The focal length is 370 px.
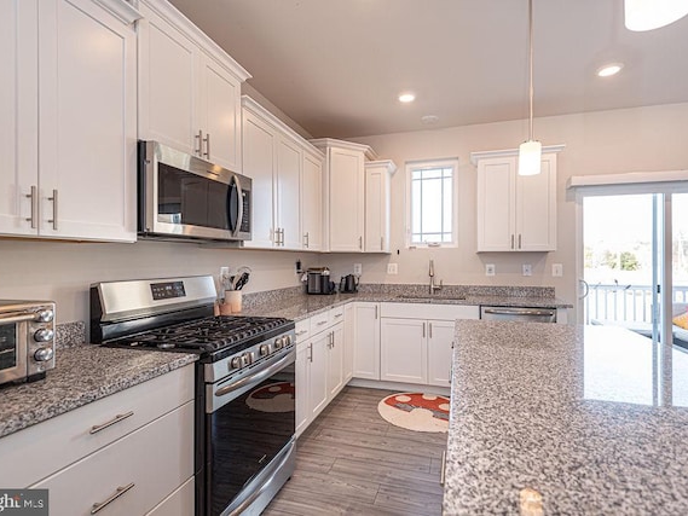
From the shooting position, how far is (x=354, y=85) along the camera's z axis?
9.86 feet

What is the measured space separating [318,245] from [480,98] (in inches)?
78.2

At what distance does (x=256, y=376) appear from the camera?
178 centimetres

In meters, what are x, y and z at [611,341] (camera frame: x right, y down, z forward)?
(1.20, 0.37, 1.61)

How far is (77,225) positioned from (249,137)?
4.37 ft

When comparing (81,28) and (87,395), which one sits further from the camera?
(81,28)

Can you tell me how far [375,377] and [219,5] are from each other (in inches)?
124

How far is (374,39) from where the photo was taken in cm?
238

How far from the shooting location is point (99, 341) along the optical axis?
1.64 m

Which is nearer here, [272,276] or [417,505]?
[417,505]

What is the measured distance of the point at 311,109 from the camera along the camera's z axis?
351 cm

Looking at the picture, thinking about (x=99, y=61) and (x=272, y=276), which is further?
(x=272, y=276)

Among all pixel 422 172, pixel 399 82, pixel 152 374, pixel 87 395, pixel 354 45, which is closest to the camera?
pixel 87 395

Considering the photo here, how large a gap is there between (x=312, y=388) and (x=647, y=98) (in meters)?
3.80

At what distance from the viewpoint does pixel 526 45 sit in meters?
2.41

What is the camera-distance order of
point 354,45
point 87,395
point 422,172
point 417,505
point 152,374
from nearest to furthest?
point 87,395 → point 152,374 → point 417,505 → point 354,45 → point 422,172

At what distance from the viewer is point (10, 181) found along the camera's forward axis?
3.76 ft

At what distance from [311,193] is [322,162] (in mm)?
410

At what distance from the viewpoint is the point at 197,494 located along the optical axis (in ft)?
4.84

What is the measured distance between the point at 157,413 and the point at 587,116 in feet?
13.8

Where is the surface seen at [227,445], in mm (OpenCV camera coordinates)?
(-497, 804, 1578)

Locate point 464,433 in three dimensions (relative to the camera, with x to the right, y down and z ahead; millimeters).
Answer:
(254, 368, 761)

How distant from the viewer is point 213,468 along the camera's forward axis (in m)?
1.50
